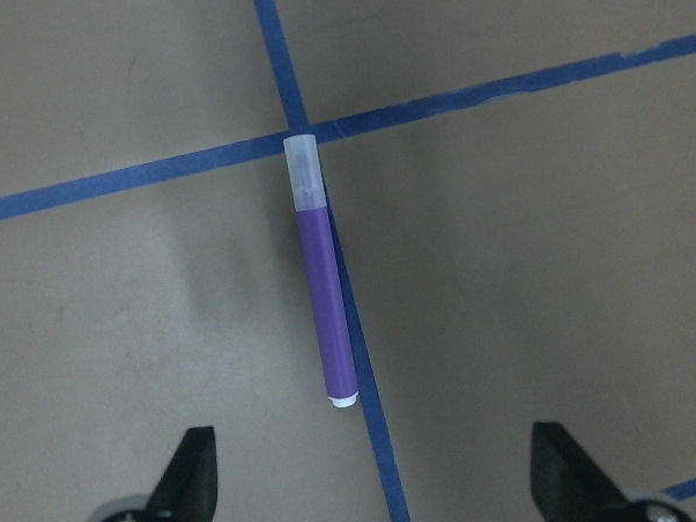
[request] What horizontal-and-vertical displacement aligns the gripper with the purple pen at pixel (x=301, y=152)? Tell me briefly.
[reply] 2.7 centimetres left and 9.1 centimetres up, then it's aligned.
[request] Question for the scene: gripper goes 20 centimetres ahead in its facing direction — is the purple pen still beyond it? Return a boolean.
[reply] False
